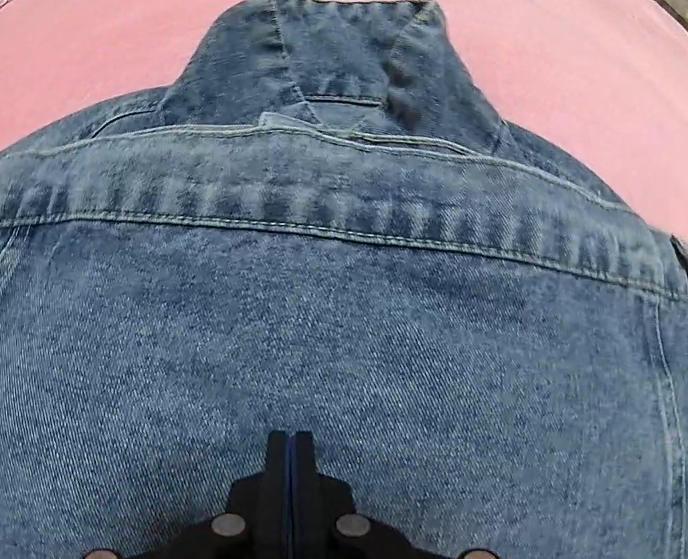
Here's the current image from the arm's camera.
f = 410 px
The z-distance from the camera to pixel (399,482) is 11.5 centimetres.
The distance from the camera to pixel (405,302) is 14.2 centimetres.
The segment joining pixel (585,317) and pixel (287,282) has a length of 12.3 centimetres.
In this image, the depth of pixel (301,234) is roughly 14.8 centimetres.
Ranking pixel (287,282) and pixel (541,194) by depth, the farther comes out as pixel (541,194).
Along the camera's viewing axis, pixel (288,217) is 14.8 centimetres out.
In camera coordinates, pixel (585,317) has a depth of 15.1 centimetres.
